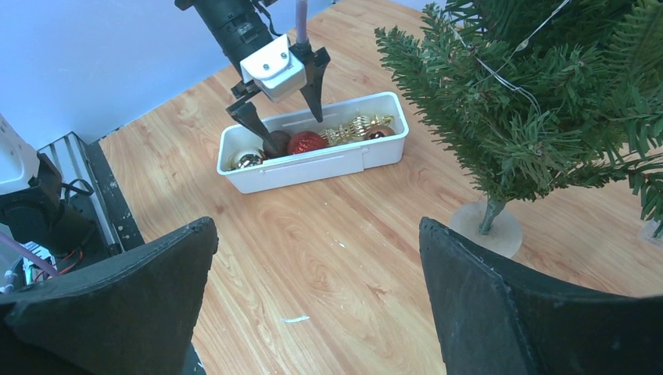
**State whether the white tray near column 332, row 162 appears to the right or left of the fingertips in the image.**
Right

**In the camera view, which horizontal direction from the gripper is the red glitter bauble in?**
Left

